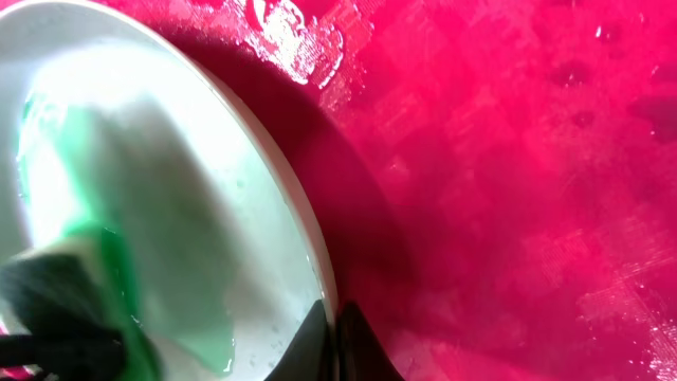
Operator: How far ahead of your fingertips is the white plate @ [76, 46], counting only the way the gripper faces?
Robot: That'd be 5.7 centimeters.
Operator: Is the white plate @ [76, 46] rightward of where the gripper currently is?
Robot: no
